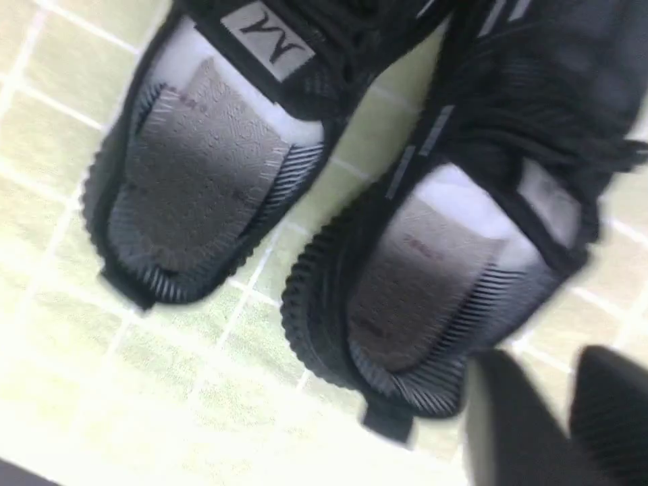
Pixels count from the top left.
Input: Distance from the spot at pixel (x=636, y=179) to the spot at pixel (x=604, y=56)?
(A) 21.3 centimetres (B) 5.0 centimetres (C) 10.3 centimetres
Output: C
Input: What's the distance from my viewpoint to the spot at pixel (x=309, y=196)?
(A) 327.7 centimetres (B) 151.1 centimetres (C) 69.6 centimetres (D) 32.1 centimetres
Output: D
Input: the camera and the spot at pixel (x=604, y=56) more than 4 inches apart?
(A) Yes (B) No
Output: A
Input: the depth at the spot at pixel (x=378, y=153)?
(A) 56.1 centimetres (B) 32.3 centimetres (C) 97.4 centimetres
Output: B
